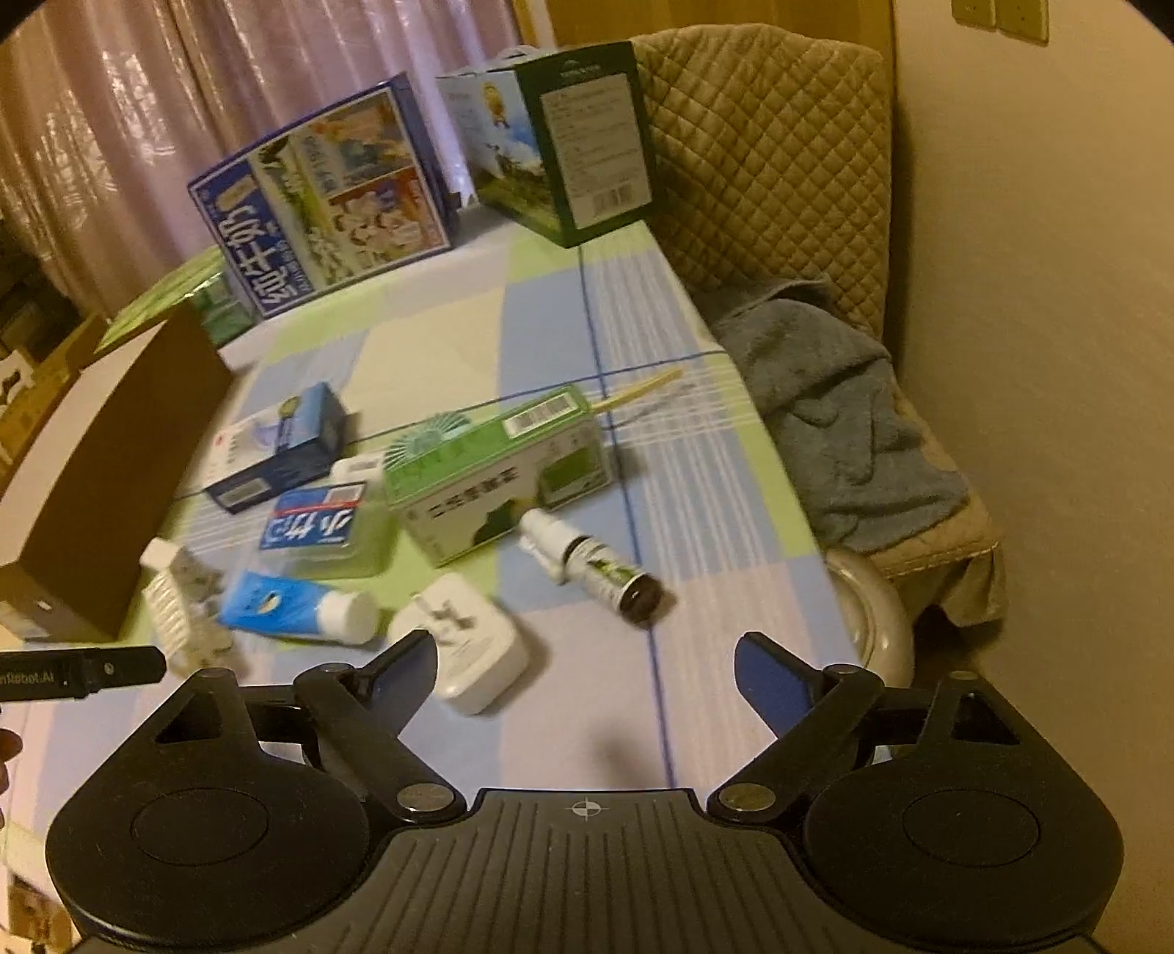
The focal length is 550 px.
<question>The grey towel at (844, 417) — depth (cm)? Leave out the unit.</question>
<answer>64.9</answer>
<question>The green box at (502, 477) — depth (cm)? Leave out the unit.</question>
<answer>28.4</answer>
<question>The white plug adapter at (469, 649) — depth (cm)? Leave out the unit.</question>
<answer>23.9</answer>
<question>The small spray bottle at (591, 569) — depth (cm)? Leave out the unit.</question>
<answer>26.0</answer>
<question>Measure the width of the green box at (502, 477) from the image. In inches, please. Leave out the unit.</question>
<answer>2.3</answer>
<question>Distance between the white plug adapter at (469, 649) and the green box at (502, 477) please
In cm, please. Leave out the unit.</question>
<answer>9.2</answer>
